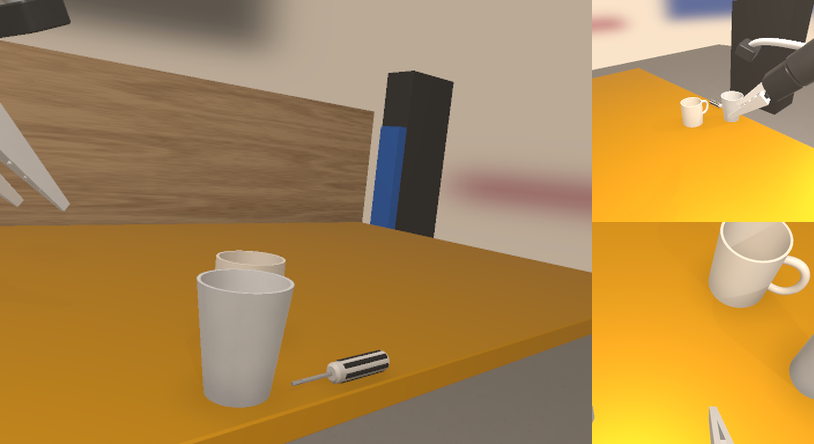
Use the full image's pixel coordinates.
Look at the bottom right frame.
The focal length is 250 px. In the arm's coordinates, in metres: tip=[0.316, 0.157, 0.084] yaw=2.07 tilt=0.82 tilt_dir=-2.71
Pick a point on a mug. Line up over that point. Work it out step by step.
Mug: pixel (750, 275)
Going straight down, the gripper lands at: (658, 432)
Error right in the image ≈ 0.092 m
Error up in the image ≈ 0.158 m
Image right, in the arm's axes = (cos(yaw), sin(yaw)) = (cos(2.07), sin(2.07)) = (-0.479, 0.878)
Image up, in the arm's axes = (-sin(yaw), cos(yaw)) = (-0.878, -0.479)
Move = error right * image right + error up * image up = 0.092 * (-0.479, 0.878) + 0.158 * (-0.878, -0.479) = (-0.183, 0.005) m
New position = tip + move = (0.316, 0.157) + (-0.183, 0.005) = (0.133, 0.162) m
Distance to move = sqrt((-0.183)^2 + 0.005^2) = 0.183 m
Lined up before the move (within 0.02 m)? 0.183 >= 0.02, so no
